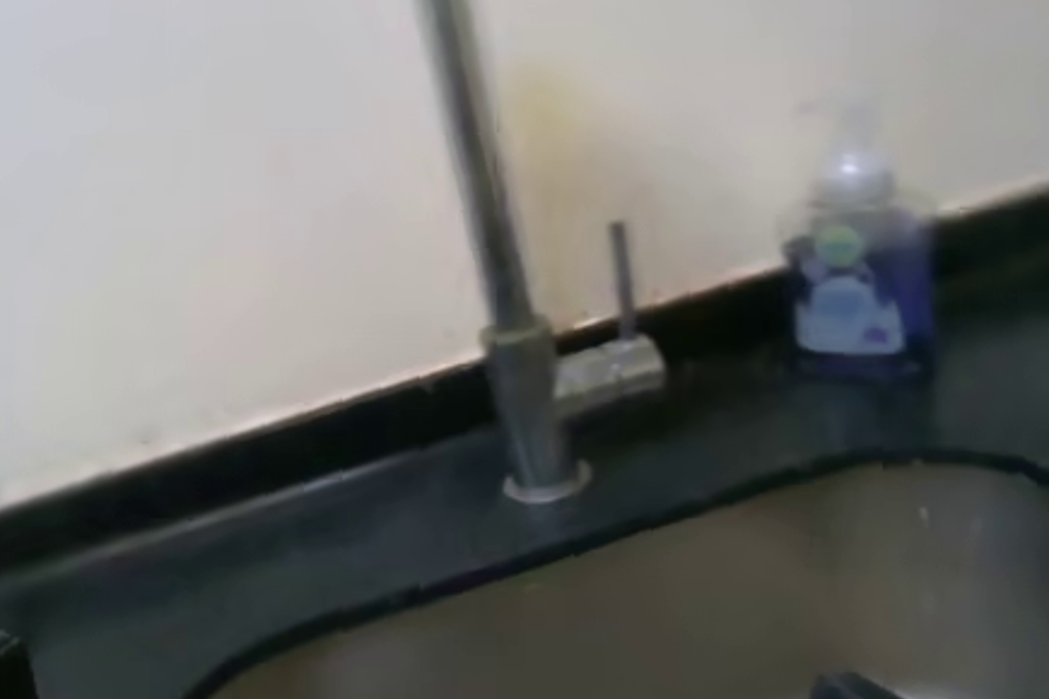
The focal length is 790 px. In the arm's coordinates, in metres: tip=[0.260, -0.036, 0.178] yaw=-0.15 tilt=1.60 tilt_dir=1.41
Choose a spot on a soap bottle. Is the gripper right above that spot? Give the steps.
Soap bottle: pixel (857, 232)
Spot straight below the gripper: below the image
Offset right in the image ≈ 0.221 m
Offset up in the image ≈ 0.366 m
Image right, in the arm's axes = (cos(yaw), sin(yaw)) = (cos(-0.15), sin(-0.15)) = (0.989, -0.149)
Image up, in the arm's axes = (-sin(yaw), cos(yaw)) = (0.149, 0.989)
Move = offset right · image right + offset up · image up = 0.221 · (0.989, -0.149) + 0.366 · (0.149, 0.989) = (0.273, 0.329) m
New position = tip + move = (0.260, -0.036) + (0.273, 0.329) = (0.533, 0.293) m
Distance to move = √(0.273² + 0.329²) = 0.428 m
Lined up (within 0.02 m)? 0.428 ≥ 0.02, so no
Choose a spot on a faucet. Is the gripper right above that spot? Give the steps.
Faucet: pixel (546, 389)
Spot straight below the gripper: below the image
Offset right in the image ≈ 0.032 m
Offset up in the image ≈ 0.288 m
Image right, in the arm's axes = (cos(yaw), sin(yaw)) = (cos(-0.15), sin(-0.15)) = (0.989, -0.149)
Image up, in the arm's axes = (-sin(yaw), cos(yaw)) = (0.149, 0.989)
Move = offset right · image right + offset up · image up = 0.032 · (0.989, -0.149) + 0.288 · (0.149, 0.989) = (0.075, 0.280) m
New position = tip + move = (0.260, -0.036) + (0.075, 0.280) = (0.335, 0.244) m
Distance to move = √(0.075² + 0.280²) = 0.290 m
Lined up (within 0.02 m)? 0.290 ≥ 0.02, so no
